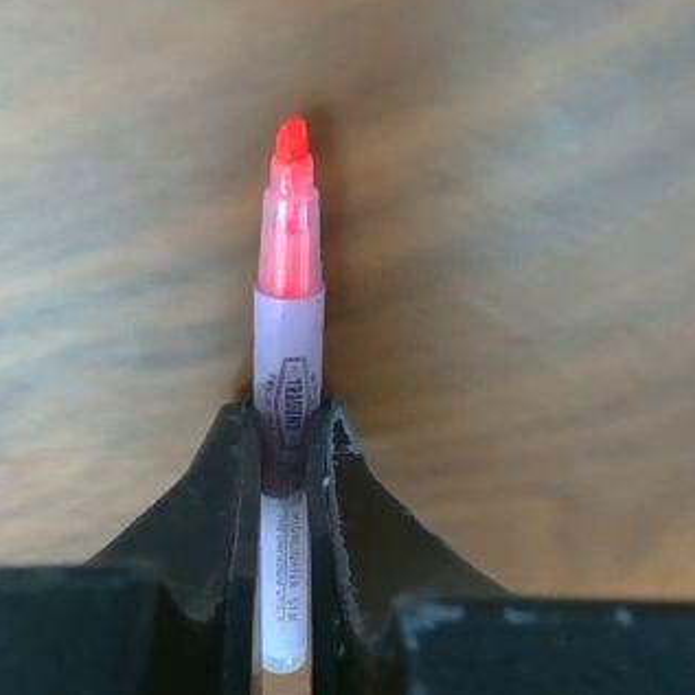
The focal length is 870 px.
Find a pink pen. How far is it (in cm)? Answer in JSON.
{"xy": [288, 303], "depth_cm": 13.1}
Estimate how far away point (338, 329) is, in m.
0.145
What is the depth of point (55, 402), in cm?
15.5
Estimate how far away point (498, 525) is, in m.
0.161
